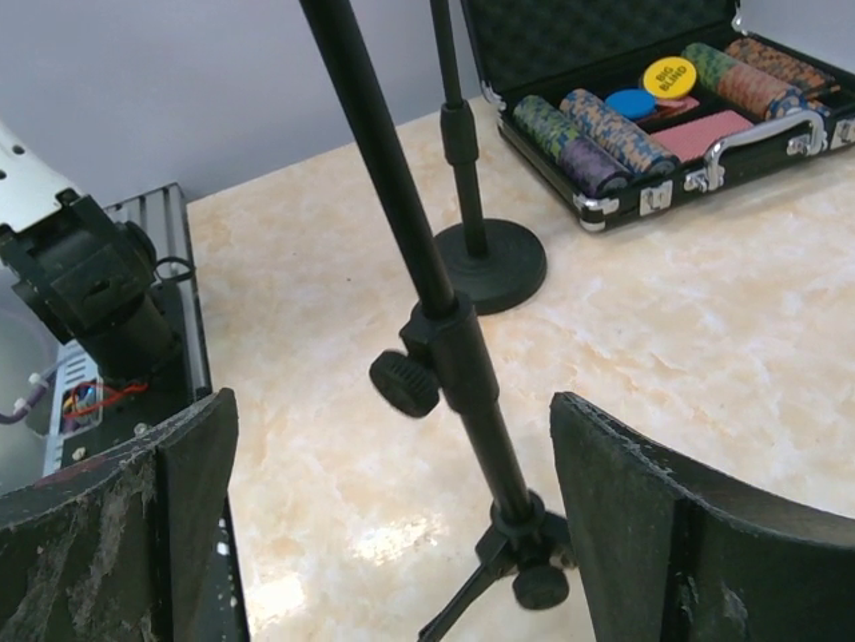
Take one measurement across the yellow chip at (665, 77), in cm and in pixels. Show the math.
Actual size: about 5.0 cm
Edge pixels: (643, 77), (695, 77)
Size in the image = 695 - 643 = 52 px
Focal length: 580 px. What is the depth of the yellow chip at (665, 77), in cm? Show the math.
Depth = focal length * actual size / size in the image = 580 * 5.0 / 52 = 55.8 cm
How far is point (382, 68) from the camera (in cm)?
70.4
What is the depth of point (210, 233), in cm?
62.4
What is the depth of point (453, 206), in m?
0.57
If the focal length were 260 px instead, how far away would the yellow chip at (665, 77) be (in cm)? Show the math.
Depth = focal length * actual size / size in the image = 260 * 5.0 / 52 = 25.0 cm
